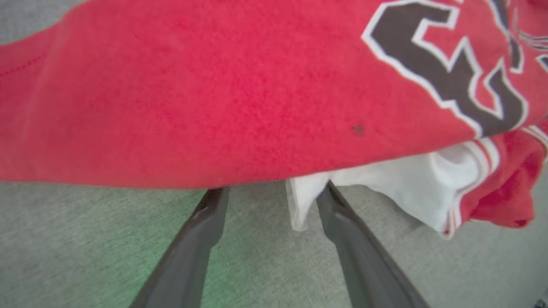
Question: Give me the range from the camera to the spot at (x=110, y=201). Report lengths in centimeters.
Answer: ~10.1 cm

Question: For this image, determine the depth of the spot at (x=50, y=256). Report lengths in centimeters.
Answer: ~9.1 cm

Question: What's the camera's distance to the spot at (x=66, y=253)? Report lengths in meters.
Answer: ~0.093 m

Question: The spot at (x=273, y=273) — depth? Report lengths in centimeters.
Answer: ~10.9 cm

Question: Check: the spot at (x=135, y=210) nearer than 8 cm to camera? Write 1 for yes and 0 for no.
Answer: 0

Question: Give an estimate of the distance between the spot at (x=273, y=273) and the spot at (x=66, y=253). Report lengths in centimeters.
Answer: ~10.0 cm

